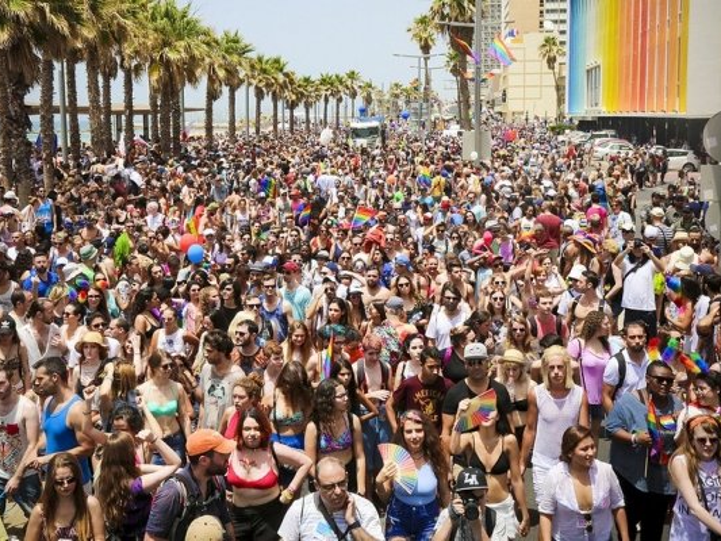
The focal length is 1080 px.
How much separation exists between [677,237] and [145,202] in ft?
32.6

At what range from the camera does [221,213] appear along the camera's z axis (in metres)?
19.6

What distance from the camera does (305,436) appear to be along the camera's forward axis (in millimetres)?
6748

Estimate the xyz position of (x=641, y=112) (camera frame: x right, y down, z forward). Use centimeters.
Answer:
(1768, -990, 6792)

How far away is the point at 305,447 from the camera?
6.69m

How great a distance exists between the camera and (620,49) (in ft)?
253

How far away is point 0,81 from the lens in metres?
22.3

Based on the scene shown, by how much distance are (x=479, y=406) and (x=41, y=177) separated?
26540 mm

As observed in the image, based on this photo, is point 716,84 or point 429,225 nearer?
point 429,225

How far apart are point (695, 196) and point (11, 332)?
18693 millimetres

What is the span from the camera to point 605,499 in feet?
18.6

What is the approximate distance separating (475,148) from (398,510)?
77.4 feet

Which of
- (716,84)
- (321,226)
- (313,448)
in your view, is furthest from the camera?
(716,84)

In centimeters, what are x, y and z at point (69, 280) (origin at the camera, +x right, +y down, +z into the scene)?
(-314, 11, 1155)

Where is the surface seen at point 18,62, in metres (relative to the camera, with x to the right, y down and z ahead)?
(-7.02, -4.26, 21.91)

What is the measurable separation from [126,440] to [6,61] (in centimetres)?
1777

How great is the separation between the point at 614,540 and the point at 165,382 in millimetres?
3244

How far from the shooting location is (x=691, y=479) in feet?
18.9

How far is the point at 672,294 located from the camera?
35.6 ft

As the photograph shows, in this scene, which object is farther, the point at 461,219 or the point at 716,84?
the point at 716,84

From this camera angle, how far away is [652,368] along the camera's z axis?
6.68m

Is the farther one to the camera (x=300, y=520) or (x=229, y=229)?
(x=229, y=229)

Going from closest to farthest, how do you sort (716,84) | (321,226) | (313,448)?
(313,448), (321,226), (716,84)
